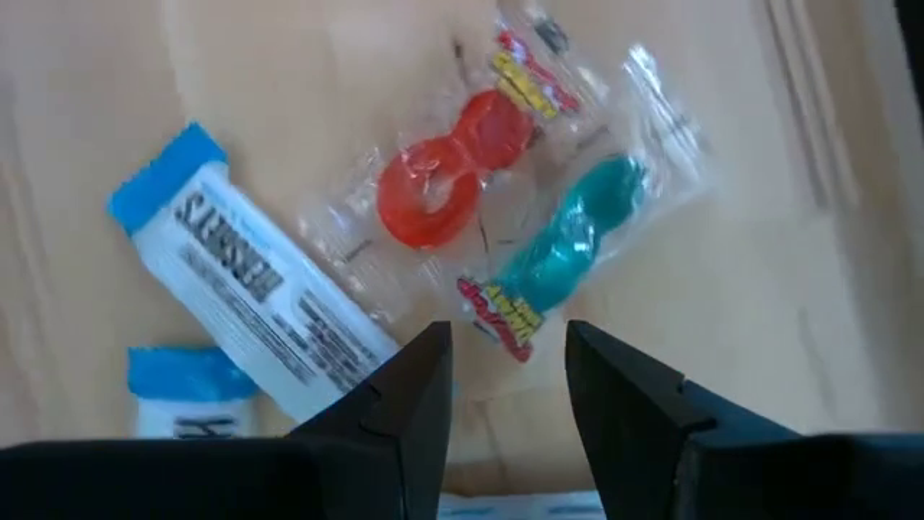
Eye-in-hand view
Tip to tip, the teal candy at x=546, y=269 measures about 4 centimeters.
